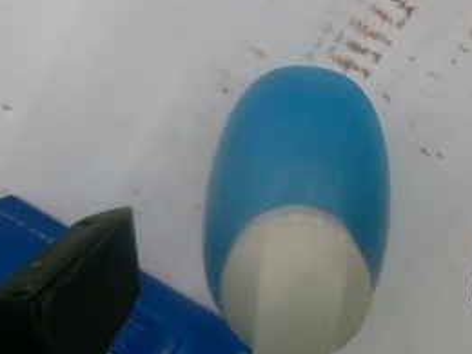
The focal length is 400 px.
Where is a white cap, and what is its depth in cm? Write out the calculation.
Location: (296, 287)
Endpoints: (256, 218), (330, 353)
Size in pixels = √((330 - 256)² + (353 - 218)²) = 154 px
Actual size ≈ 3.2 cm
Distance = focal length · actual size / size in pixels = 400 · 3.2 / 154 = 8.3 cm
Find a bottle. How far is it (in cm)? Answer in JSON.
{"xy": [296, 204], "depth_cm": 8.9}
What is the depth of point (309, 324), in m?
0.08
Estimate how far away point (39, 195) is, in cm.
28.4
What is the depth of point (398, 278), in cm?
29.1
